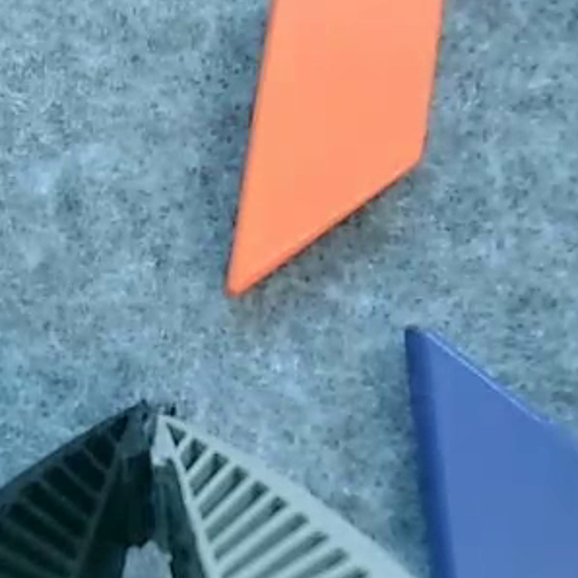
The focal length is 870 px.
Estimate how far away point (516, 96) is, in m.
0.134
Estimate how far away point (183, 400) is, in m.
0.131
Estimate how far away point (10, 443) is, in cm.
13.1
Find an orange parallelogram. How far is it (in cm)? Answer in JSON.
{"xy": [346, 80], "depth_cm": 12.5}
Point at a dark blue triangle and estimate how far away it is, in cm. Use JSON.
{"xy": [553, 551], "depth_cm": 12.0}
